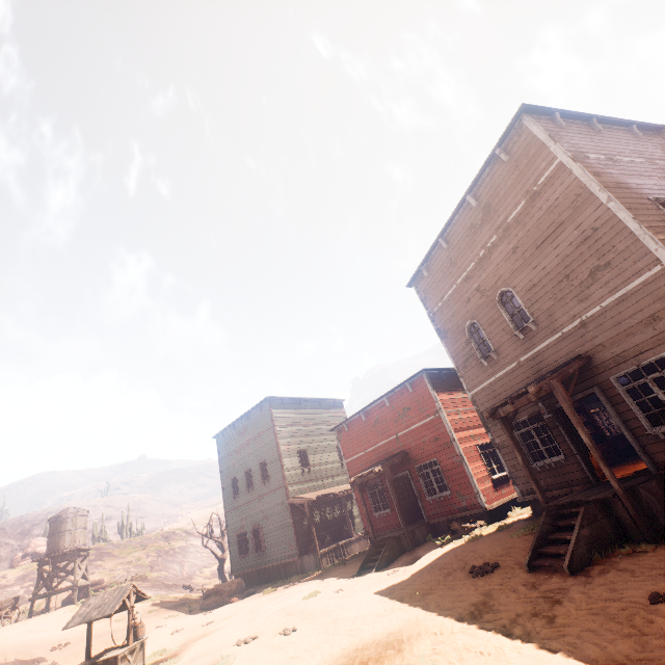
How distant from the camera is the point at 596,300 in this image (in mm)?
8945

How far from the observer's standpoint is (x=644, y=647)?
12.8 feet

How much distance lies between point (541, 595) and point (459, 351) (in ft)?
29.9

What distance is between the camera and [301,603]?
38.9 feet

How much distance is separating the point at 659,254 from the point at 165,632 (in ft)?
75.8

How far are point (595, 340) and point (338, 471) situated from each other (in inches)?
806

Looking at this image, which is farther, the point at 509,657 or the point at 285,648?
the point at 285,648

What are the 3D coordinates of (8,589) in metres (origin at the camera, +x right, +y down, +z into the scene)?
(-31.15, 24.75, 32.00)

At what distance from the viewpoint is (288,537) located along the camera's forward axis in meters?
20.7

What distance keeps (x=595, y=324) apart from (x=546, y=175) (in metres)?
4.59

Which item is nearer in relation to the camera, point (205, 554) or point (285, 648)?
point (285, 648)

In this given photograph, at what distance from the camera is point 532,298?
10.7 metres

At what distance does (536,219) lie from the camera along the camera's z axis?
10.3 metres

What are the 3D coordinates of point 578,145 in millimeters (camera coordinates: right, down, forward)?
(7304, -5544, 9883)

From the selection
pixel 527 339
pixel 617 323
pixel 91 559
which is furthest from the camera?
pixel 91 559

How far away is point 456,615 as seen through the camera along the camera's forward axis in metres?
6.53

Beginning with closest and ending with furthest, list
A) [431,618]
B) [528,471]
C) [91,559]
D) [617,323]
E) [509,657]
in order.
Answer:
1. [509,657]
2. [431,618]
3. [617,323]
4. [528,471]
5. [91,559]

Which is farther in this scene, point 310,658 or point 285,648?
point 285,648

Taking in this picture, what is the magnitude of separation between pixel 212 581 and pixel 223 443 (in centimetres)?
1958

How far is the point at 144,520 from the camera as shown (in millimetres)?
66000

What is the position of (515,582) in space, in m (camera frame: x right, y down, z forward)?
(4.01, 5.46, 7.27)

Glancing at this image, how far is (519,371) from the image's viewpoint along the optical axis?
11.5 meters

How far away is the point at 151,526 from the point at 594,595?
78.4 meters
